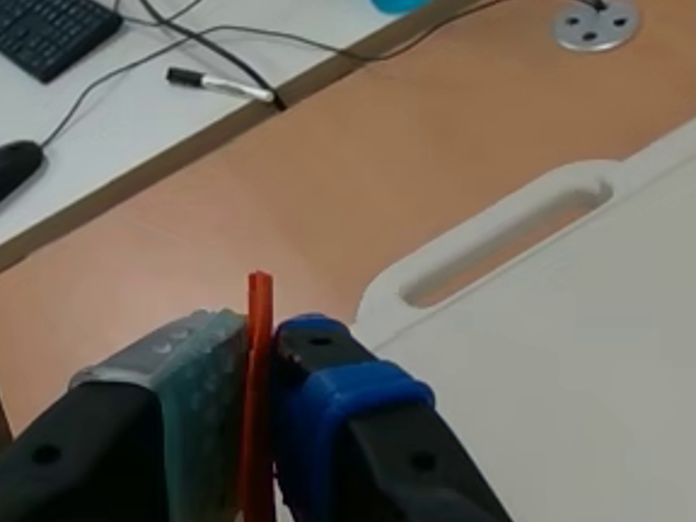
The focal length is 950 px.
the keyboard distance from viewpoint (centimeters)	113.8
